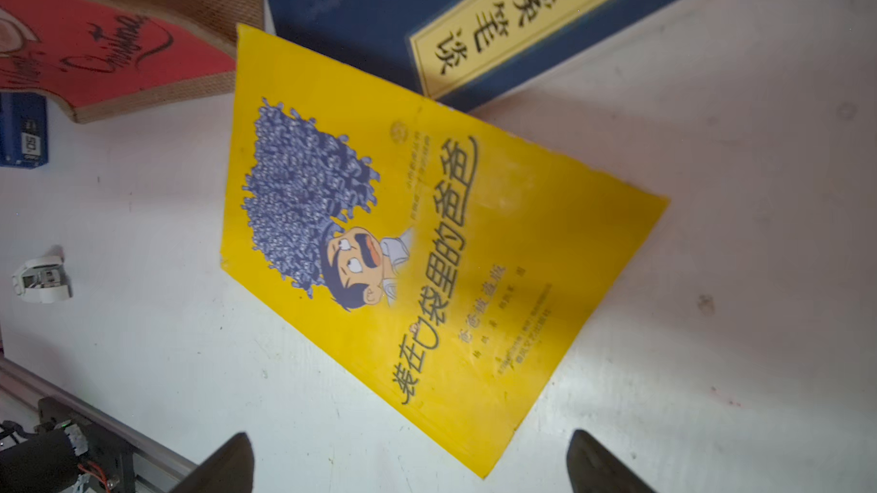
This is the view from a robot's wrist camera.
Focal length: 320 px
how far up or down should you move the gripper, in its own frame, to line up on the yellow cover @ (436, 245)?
Move the gripper 28 millimetres up.
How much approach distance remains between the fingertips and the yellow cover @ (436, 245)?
The yellow cover @ (436, 245) is 77 millimetres ahead.
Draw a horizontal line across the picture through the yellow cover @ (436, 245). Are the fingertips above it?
No.
